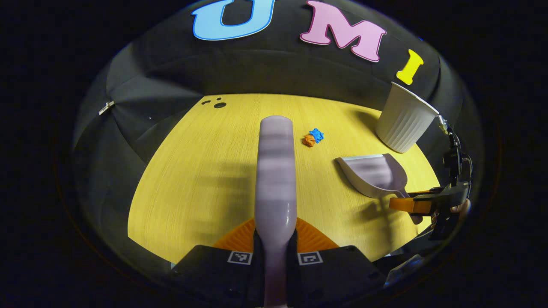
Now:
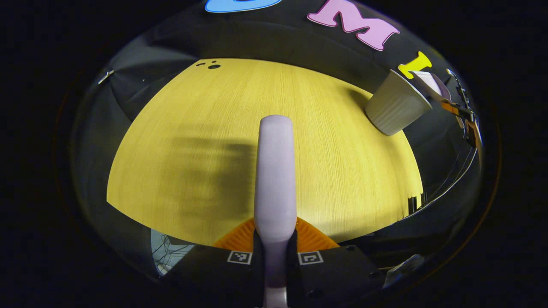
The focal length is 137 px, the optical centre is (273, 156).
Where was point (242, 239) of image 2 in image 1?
on the gripper
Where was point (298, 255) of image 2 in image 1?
on the gripper
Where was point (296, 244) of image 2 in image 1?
on the gripper
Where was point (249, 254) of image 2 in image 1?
on the gripper
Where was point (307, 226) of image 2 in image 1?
on the gripper
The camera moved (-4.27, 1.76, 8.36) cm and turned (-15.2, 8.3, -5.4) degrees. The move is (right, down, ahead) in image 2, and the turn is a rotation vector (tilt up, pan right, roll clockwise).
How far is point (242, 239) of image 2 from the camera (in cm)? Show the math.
Match in image 1: it moves with the camera, so can't triangulate
Estimated depth: about 8.8 cm
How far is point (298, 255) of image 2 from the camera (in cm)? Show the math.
Match in image 1: it moves with the camera, so can't triangulate
Estimated depth: about 6.4 cm
